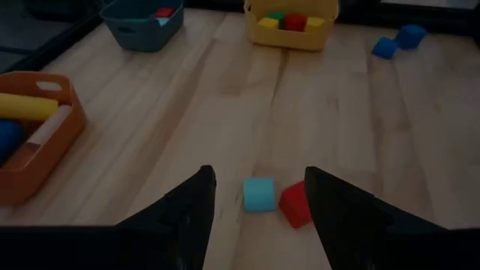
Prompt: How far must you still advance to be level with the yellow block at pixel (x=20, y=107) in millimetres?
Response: 180 millimeters

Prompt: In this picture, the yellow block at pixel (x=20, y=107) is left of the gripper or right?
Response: left

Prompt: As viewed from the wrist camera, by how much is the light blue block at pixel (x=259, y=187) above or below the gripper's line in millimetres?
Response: 70 millimeters down

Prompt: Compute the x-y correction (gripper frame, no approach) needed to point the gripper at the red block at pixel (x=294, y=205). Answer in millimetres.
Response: 35 millimeters right, 71 millimeters down

